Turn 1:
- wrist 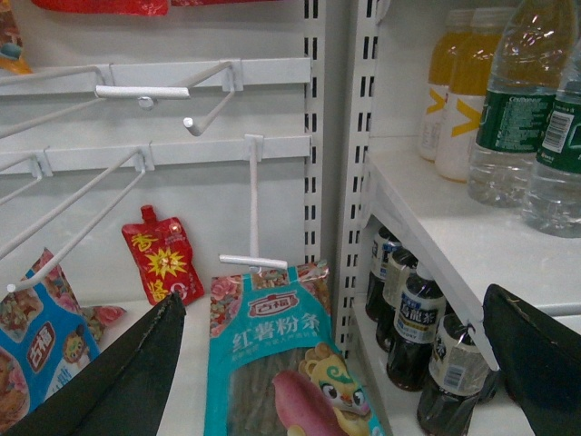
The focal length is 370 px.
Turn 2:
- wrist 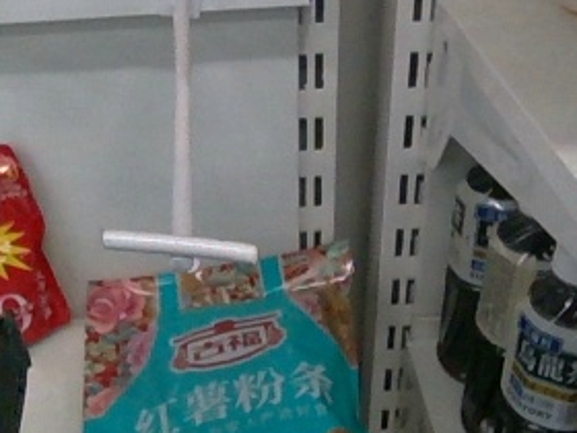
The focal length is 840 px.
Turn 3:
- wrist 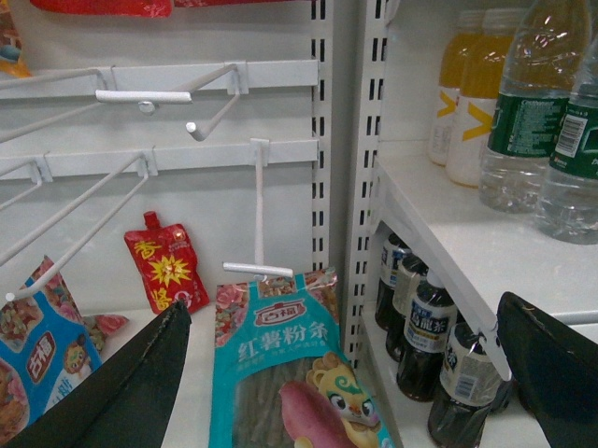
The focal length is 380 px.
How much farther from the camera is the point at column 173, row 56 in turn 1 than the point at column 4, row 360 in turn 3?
6.0 inches.
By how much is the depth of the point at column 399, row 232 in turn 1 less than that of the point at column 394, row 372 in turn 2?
11.8 inches.
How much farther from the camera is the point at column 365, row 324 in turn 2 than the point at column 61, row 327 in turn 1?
14.2 inches.
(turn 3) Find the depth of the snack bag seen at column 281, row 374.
17.6 inches.
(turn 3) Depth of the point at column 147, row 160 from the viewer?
18.6 inches.
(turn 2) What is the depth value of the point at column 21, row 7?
18.7 inches.
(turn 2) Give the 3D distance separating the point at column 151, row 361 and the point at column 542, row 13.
13.3 inches.
